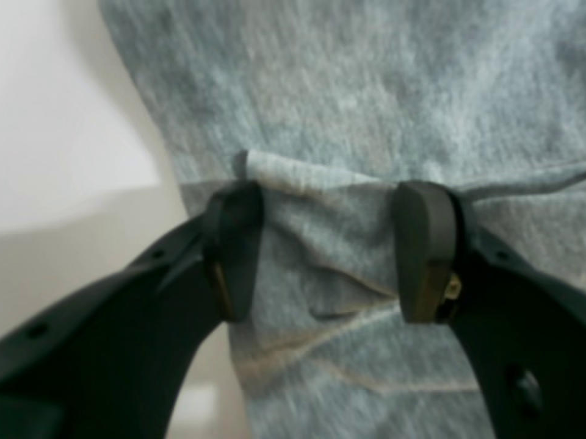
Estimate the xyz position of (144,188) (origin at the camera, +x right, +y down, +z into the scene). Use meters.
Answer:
(-0.053, -0.011, 0.128)

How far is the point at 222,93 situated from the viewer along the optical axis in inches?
4.41

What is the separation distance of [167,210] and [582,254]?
142 millimetres

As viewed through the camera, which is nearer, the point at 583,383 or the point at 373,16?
the point at 583,383

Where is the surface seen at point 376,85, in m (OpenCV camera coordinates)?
(0.027, -0.044, 0.106)

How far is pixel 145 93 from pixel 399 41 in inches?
3.28

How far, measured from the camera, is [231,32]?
0.11m

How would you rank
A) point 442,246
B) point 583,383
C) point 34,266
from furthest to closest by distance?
point 34,266
point 442,246
point 583,383

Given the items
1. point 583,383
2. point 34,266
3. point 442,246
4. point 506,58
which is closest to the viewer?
point 583,383

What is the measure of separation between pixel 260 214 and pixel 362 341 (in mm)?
57

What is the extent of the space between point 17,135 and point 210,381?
0.389 feet

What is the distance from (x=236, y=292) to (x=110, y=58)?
87mm

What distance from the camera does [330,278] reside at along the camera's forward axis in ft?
0.37

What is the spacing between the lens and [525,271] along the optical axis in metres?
0.06

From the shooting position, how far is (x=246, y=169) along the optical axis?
0.12m

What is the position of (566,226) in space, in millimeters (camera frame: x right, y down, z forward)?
(86, 2, 93)

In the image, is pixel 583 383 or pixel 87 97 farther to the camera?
pixel 87 97

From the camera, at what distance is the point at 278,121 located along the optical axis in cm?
11.4

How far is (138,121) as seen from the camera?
0.12 m

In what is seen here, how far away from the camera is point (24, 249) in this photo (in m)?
0.14

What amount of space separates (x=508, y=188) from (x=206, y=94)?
0.10 meters

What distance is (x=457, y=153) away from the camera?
10.8 cm

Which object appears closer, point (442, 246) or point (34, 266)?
point (442, 246)
